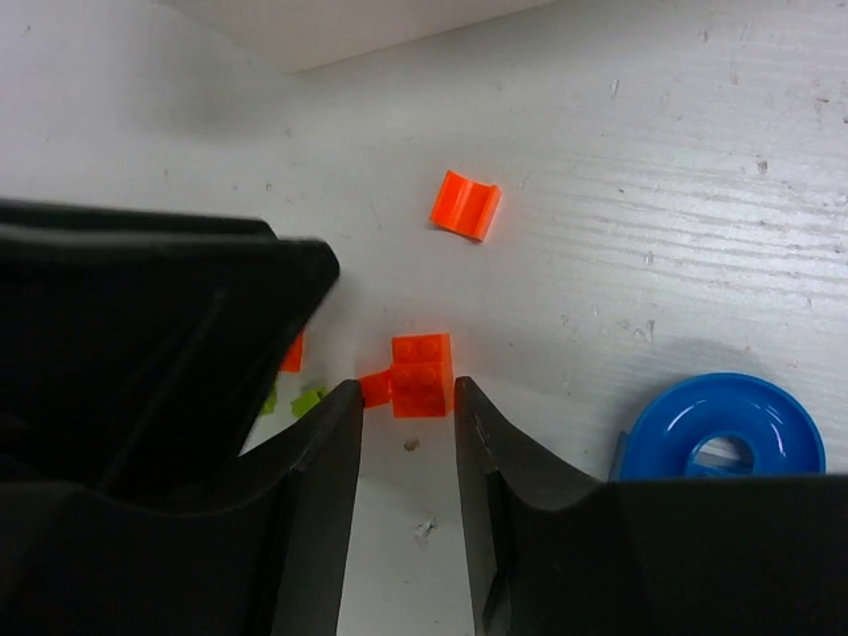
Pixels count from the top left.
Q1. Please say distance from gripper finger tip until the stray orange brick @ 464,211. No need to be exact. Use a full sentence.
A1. The separation between the fingertips and the stray orange brick @ 464,211 measures 5 cm.

